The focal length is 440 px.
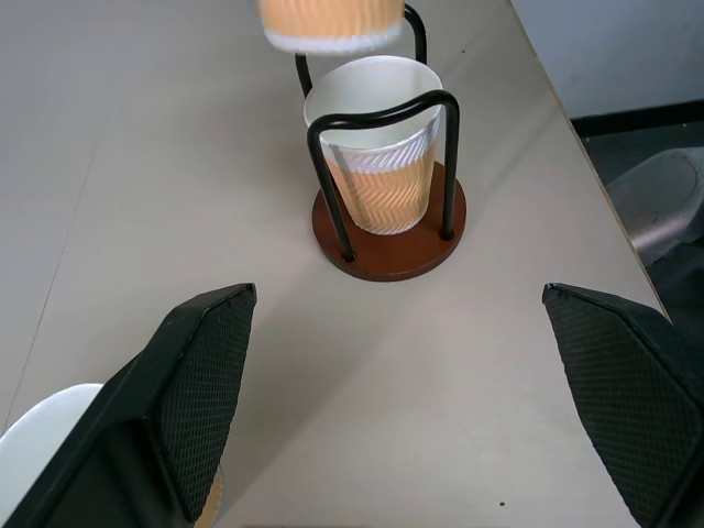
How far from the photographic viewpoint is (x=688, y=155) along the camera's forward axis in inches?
15.27

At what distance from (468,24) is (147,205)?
319mm

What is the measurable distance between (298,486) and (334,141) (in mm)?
181

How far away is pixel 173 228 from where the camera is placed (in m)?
0.327

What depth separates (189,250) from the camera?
314 mm

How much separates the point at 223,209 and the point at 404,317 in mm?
161

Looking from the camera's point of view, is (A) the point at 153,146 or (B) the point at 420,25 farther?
(A) the point at 153,146

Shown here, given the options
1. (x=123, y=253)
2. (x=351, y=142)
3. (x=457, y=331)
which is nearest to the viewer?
(x=351, y=142)

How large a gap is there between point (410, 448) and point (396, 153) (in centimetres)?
15.4

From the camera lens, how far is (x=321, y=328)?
27.1 centimetres

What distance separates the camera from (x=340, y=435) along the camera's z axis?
0.785 feet

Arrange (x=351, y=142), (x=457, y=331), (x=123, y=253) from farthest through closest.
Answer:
1. (x=123, y=253)
2. (x=457, y=331)
3. (x=351, y=142)

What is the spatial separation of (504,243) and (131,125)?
1.124 feet

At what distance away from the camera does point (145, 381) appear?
63mm

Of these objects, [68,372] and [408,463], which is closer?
[408,463]

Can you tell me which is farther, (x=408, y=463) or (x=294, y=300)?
(x=294, y=300)

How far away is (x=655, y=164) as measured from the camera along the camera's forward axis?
0.412 meters

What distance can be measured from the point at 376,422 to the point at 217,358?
0.180m

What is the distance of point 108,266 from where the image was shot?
0.319m

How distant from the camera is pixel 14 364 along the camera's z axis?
0.292 metres

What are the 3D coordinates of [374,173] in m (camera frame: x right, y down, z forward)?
(0.011, -0.047, 0.220)

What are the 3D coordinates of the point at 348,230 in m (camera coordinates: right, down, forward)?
(-0.003, -0.024, 0.291)

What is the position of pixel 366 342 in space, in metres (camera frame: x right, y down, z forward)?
(0.008, 0.046, 0.263)
